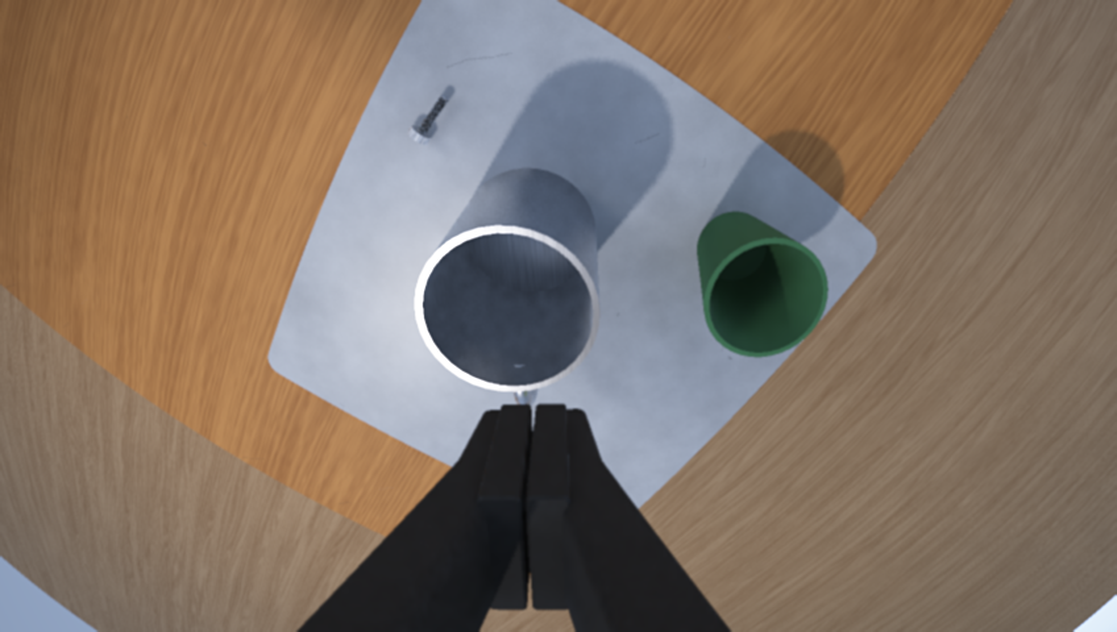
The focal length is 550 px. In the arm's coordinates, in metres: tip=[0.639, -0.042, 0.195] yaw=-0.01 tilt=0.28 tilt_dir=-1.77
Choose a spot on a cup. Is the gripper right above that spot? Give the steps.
Cup: pixel (758, 286)
Spot straight below the gripper: (566, 188)
Offset right in the image ≈ 0.122 m
Offset up in the image ≈ -0.058 m
Image right, in the arm's axes = (cos(yaw), sin(yaw)) = (cos(-0.01), sin(-0.01)) = (1.000, -0.010)
Image up, in the arm's axes = (-sin(yaw), cos(yaw)) = (0.010, 1.000)
Move = offset right × image right + offset up × image up = 0.122 × (1.000, -0.010) + (-0.058) × (0.010, 1.000) = (0.121, -0.059) m
New position = tip + move = (0.639, -0.042) + (0.121, -0.059) = (0.760, -0.101) m
Distance to move = √(0.121² + (-0.059)²) = 0.135 m
Lined up (within 0.02 m)? 0.135 ≥ 0.02, so no
